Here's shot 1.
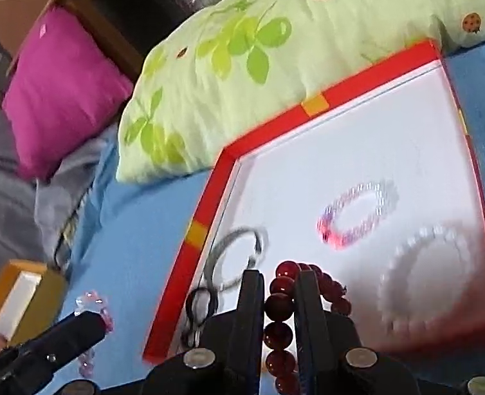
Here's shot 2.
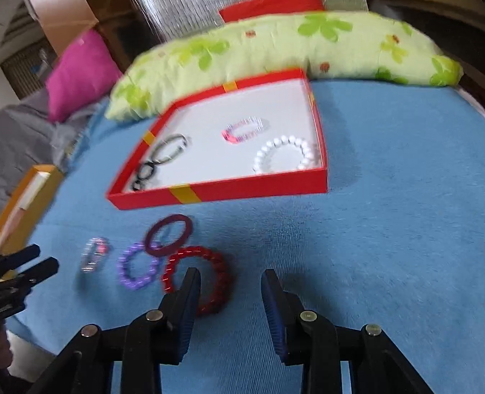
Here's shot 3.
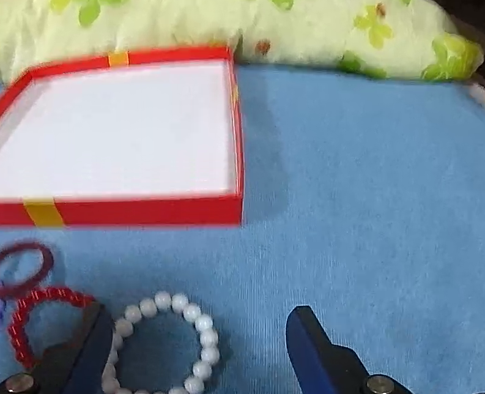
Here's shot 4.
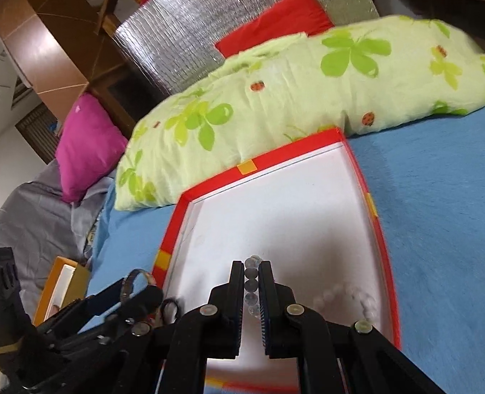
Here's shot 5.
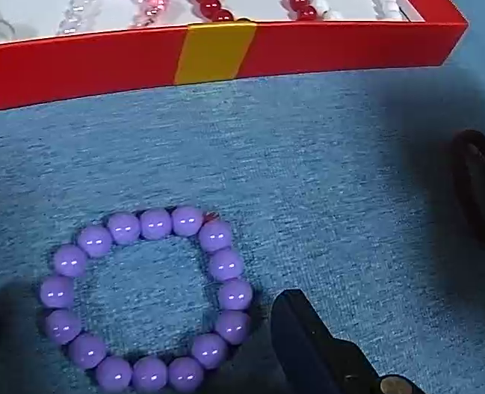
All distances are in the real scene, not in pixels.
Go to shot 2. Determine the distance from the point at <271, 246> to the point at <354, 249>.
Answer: 6.6 cm.
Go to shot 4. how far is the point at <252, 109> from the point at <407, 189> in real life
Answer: 20.6 cm.
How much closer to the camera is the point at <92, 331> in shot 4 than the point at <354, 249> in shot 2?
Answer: 4.7 cm.
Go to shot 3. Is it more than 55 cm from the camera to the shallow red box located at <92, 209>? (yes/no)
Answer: No.
